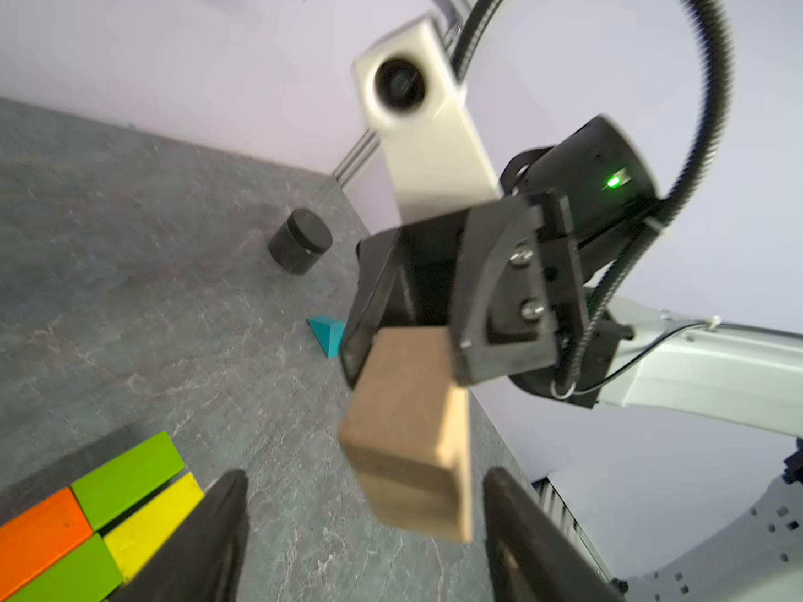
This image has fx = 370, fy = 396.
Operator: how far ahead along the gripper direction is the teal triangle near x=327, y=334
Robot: Approx. 0.33 m.
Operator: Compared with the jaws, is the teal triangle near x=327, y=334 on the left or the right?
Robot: Left.
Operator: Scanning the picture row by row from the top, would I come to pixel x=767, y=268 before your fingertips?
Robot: Yes.
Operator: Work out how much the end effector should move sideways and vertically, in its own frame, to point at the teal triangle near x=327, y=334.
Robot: Left by 0.04 m, down by 0.18 m.
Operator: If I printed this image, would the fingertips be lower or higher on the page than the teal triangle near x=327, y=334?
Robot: Lower.
